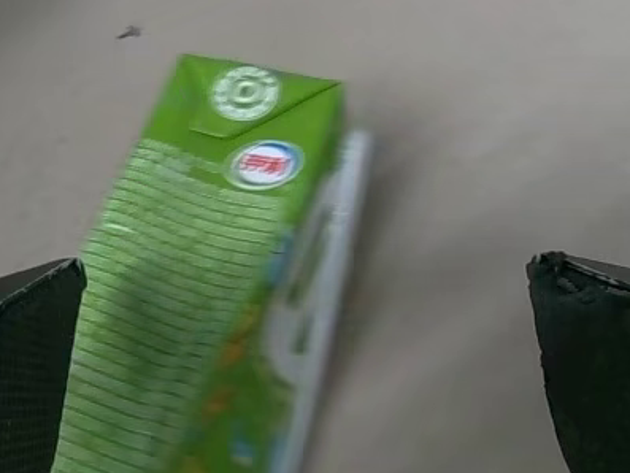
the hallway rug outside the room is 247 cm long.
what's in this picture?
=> a green drink carton with a straw on its side lies on a plain greyish surface, between the two dark fingers of a gripper.
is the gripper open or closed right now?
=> it's open
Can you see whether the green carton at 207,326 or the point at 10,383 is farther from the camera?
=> the green carton at 207,326
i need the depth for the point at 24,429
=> ~7.2 cm
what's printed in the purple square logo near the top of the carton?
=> the logo is actually a white oval with a blue edge, and it has red lettering in it.
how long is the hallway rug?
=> 247 cm
